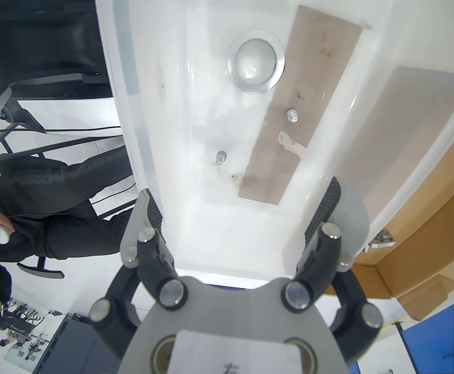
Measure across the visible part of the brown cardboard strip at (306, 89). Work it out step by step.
Actual size ≈ 21.4 cm
Edges: (269, 203), (331, 15)
Apparent size = sqrt((331 - 269)^2 + (203 - 15)^2) = 198 px
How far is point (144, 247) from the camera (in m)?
0.080
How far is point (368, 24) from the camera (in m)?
0.136
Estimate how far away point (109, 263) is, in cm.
187.9
